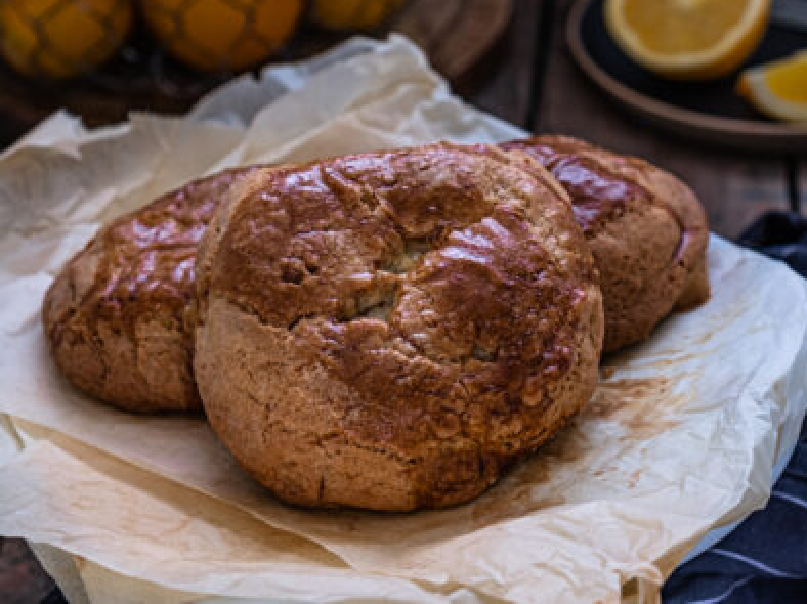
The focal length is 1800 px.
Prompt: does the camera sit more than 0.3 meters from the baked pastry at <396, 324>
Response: Yes.

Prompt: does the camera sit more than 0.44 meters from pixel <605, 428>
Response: Yes.

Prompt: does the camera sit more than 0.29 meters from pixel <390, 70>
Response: Yes.

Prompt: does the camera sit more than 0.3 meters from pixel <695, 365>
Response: Yes.

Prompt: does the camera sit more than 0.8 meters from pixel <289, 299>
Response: No.

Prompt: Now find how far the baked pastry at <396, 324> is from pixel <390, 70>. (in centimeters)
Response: 16.8 centimeters.

